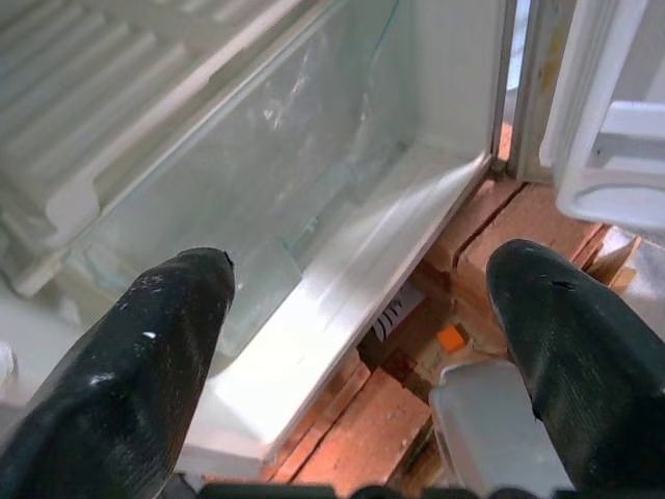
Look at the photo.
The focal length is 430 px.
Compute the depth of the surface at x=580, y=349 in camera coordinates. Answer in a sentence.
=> It's 6.7 cm away.
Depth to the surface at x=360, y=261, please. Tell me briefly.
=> 43.6 cm or so.
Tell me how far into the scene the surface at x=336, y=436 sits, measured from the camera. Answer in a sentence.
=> The depth is 51.2 cm.
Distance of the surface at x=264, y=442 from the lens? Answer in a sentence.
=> The depth is 36.0 cm.
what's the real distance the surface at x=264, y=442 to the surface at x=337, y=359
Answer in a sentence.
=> I'd say 9.4 cm.
